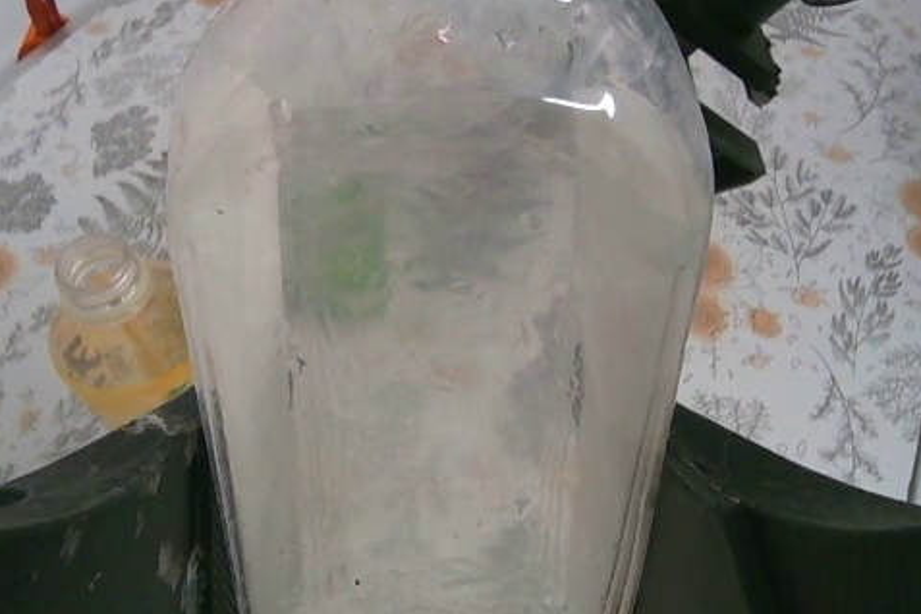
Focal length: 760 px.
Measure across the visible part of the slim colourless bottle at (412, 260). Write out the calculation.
Real size ≈ 5.7 cm
Opposite edges: (172, 260), (701, 260)
Size in pixels = 701 - 172 = 529 px
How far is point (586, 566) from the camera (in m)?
0.087
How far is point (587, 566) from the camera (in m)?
0.087
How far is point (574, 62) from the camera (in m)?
0.071
